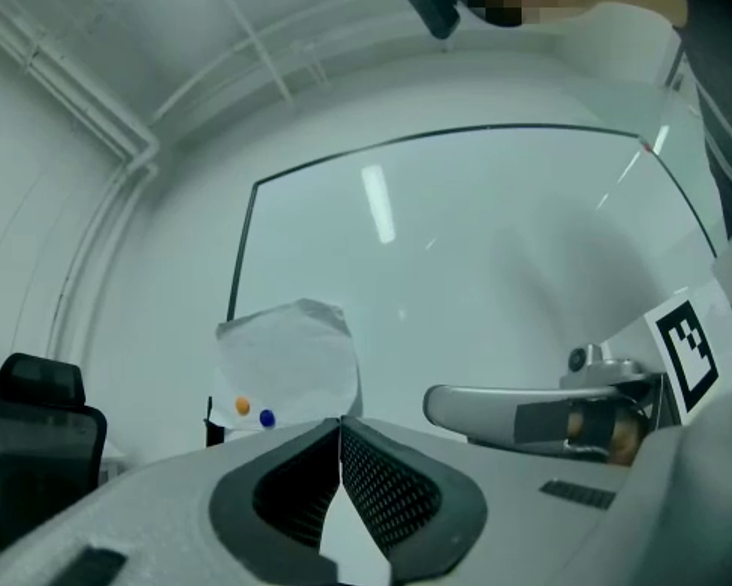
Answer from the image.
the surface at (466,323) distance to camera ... 0.324 metres
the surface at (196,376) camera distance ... 0.754 metres
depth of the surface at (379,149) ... 0.508 metres
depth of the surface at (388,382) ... 0.316 metres
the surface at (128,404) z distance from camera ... 0.791 metres
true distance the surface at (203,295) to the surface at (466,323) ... 1.100 metres
